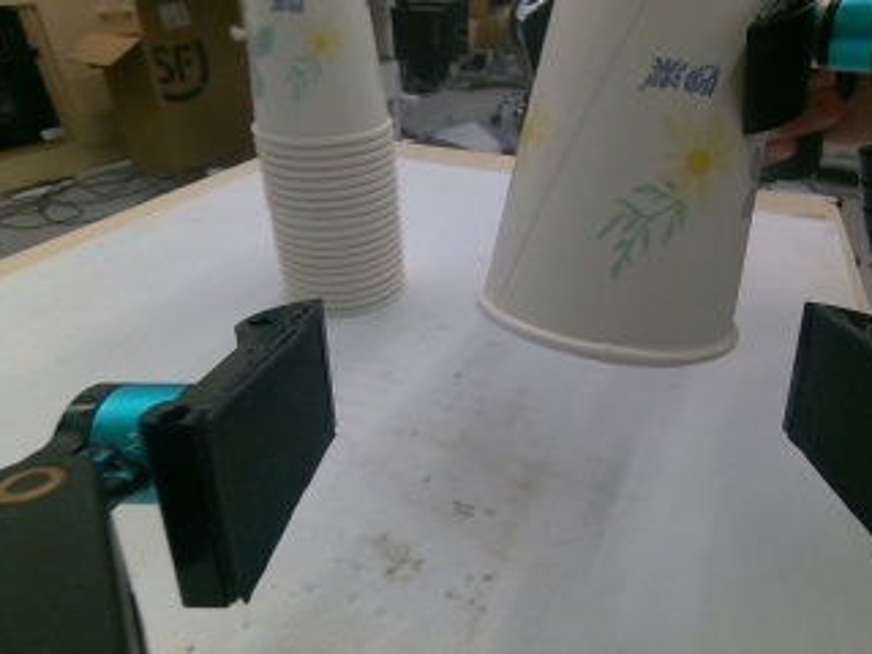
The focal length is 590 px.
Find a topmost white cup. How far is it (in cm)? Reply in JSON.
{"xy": [317, 83], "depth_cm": 27.9}
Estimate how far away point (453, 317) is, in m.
0.34
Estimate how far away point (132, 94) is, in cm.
227.7
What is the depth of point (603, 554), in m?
0.21
